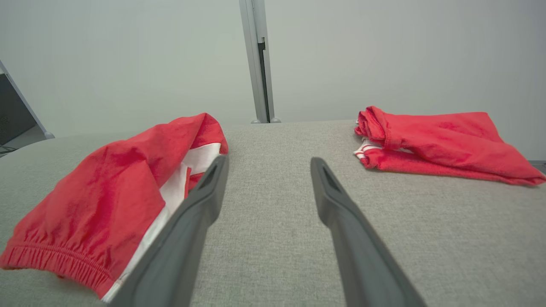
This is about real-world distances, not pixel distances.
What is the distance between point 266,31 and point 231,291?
618 mm

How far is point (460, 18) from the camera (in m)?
0.505

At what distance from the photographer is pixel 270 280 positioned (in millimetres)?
168

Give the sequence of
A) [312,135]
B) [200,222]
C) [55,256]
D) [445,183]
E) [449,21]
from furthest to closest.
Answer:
[449,21] > [312,135] > [445,183] > [55,256] > [200,222]

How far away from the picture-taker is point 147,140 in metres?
0.200

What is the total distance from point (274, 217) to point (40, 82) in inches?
42.76

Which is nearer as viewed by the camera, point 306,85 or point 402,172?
point 402,172

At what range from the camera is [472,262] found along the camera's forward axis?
0.165 metres

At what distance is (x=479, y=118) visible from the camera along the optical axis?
0.313 meters

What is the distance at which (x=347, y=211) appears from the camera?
7.6cm

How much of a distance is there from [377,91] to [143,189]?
67.1 cm

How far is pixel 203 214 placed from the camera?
0.246 ft

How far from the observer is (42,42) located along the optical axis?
66.3 cm

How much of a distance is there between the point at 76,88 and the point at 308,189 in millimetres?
959

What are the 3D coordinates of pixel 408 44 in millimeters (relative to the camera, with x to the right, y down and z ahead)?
(374, -291, 557)

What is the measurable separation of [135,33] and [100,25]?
0.118 m

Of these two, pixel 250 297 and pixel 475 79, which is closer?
pixel 250 297

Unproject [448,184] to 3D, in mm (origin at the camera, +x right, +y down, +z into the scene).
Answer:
(208, 40, 237)

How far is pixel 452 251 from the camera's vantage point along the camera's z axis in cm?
17.4

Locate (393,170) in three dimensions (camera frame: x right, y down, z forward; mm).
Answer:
(153, 24, 259)

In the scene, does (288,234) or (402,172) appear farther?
(402,172)

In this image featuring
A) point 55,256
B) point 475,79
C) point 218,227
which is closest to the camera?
point 55,256

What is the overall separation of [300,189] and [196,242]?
0.190m
